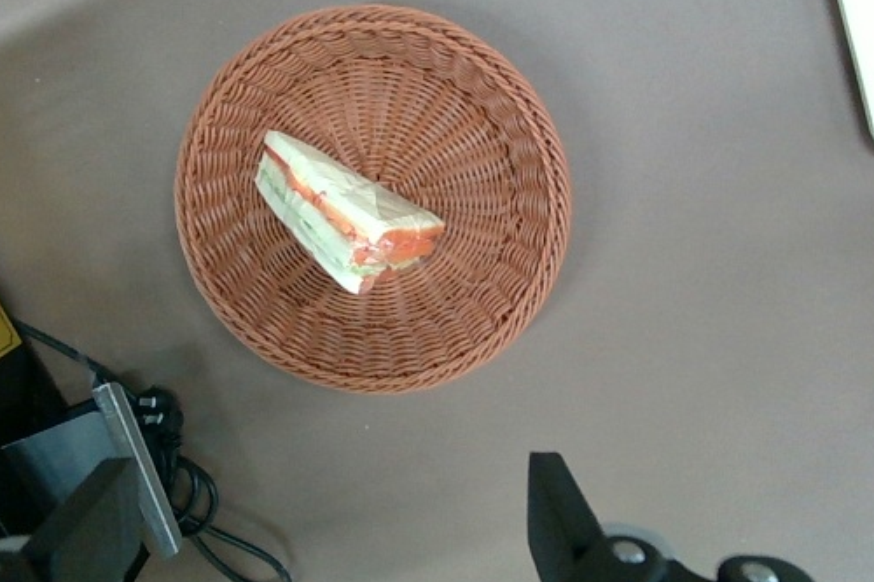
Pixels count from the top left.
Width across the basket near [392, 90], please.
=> About 292 millimetres across.
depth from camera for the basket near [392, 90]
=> It's roughly 519 millimetres from the lens.
